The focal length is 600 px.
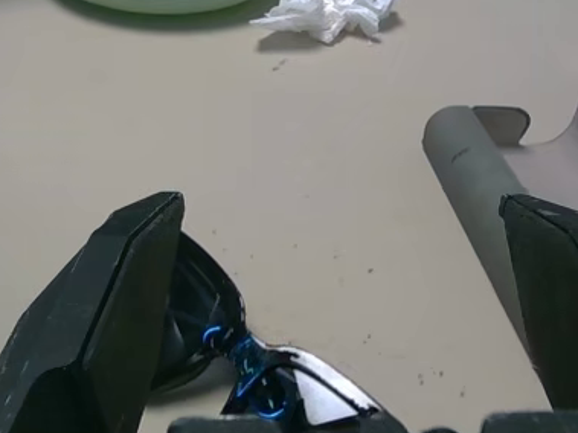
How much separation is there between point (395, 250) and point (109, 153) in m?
0.138

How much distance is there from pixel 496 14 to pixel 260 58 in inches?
7.85

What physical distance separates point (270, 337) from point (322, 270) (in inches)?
1.50

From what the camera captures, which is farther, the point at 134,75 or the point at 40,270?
the point at 134,75

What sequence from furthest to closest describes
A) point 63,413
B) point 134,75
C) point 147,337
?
point 134,75
point 147,337
point 63,413

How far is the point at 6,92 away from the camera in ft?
0.990

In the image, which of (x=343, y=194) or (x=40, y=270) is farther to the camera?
(x=343, y=194)

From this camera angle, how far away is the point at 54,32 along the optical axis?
34.8 centimetres

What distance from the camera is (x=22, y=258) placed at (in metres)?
0.230

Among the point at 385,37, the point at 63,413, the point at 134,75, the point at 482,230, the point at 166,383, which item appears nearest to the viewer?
the point at 63,413

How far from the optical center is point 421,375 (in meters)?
0.215

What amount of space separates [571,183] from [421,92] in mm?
97

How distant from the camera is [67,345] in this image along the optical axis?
8.3 cm

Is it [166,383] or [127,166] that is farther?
[127,166]

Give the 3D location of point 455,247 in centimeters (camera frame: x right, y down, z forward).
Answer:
(7.2, 1.3, 26.2)

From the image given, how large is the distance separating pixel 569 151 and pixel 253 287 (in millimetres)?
188

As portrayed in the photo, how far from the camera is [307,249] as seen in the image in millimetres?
250

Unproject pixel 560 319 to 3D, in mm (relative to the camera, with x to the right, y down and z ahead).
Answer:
(44, 16, 99)

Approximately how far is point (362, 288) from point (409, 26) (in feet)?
0.778

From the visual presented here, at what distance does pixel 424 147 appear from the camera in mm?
306

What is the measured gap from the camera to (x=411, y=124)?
0.324 metres

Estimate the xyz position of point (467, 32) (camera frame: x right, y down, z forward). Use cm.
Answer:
(12.5, -12.8, 41.1)

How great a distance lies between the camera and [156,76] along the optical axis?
0.327 m
